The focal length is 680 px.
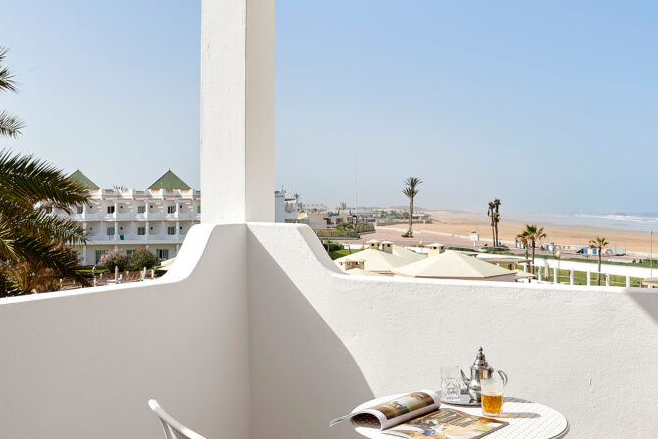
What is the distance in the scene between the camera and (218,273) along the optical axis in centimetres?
286

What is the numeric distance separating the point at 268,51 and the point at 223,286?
1.18 m

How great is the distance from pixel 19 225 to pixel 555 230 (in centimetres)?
3946

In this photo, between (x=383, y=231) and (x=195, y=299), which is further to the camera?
(x=383, y=231)

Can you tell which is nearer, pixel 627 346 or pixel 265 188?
pixel 627 346

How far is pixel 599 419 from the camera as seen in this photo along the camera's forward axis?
7.75ft

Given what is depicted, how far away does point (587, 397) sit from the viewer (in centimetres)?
238

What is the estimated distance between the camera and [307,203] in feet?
109

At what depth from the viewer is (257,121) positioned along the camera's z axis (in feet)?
10.6

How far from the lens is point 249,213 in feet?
10.4

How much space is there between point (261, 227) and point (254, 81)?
2.33 feet

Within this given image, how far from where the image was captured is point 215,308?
2.83 metres

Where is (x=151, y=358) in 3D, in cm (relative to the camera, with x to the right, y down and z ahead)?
(-65, 51, 247)

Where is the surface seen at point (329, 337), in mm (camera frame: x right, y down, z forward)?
(1, 490, 2827)

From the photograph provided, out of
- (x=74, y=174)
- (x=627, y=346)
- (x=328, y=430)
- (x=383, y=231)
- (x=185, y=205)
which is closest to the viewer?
(x=627, y=346)

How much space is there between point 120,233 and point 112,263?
393 centimetres

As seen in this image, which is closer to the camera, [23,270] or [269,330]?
[269,330]

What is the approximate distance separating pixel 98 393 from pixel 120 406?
117 mm

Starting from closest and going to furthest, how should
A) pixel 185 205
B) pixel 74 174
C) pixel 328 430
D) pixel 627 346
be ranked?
pixel 627 346
pixel 328 430
pixel 74 174
pixel 185 205

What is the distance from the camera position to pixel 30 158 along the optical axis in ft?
19.1

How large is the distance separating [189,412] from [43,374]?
73 centimetres

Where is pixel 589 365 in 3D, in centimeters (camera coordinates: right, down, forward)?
(91, 51, 238)

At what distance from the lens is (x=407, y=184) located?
42083 millimetres
